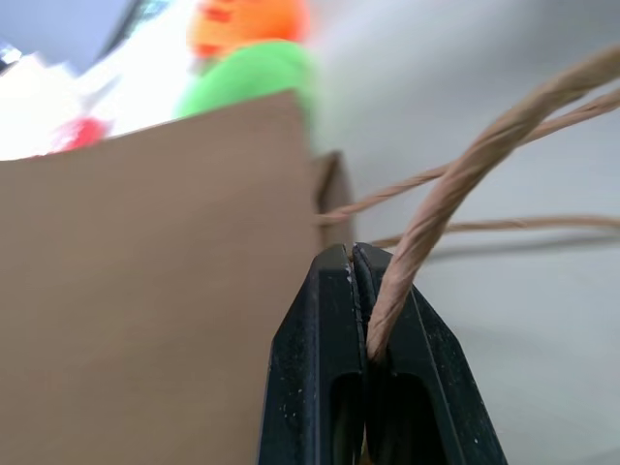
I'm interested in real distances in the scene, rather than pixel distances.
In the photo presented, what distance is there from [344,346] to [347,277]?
17 millimetres

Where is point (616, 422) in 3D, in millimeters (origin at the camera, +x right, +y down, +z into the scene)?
(76, 47, 93)

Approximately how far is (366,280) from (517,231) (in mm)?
80

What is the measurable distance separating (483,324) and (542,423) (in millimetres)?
30

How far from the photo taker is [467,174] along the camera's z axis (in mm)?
55

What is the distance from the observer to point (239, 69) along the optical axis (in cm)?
23.7

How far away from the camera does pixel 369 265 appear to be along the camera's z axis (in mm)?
73

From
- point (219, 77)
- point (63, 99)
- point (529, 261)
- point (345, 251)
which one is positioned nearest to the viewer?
point (345, 251)

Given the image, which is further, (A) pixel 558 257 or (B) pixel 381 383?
(A) pixel 558 257

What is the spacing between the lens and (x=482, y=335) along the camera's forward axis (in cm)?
11.8

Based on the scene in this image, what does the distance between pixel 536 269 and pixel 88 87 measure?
601 mm

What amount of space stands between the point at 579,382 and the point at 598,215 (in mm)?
50

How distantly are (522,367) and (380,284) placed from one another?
0.07m

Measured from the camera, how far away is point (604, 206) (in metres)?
0.12

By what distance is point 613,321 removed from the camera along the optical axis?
102 millimetres

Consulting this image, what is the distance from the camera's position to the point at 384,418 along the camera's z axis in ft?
0.20

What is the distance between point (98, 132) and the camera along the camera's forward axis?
0.42 metres

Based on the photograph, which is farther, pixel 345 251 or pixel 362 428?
pixel 345 251

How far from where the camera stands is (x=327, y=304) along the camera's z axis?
0.221ft

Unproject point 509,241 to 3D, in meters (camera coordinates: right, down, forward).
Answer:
(0.066, 0.003, 0.125)

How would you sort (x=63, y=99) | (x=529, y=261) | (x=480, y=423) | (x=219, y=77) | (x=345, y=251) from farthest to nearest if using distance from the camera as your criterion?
(x=63, y=99) → (x=219, y=77) → (x=529, y=261) → (x=345, y=251) → (x=480, y=423)

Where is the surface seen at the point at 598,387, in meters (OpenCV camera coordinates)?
(0.075, 0.040, 0.098)
